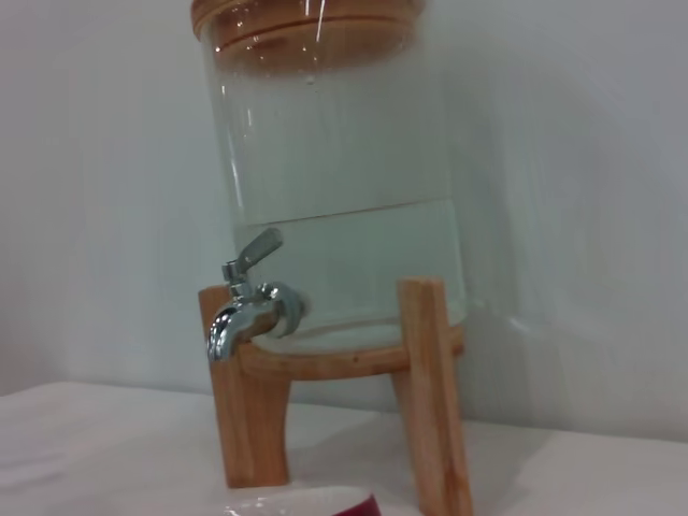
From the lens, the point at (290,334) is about 39 centimetres away.
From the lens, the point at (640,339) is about 45 centimetres away.
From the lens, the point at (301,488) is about 45 centimetres away.
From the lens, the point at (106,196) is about 79 centimetres away.
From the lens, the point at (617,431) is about 47 centimetres away.
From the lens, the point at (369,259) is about 38 centimetres away.
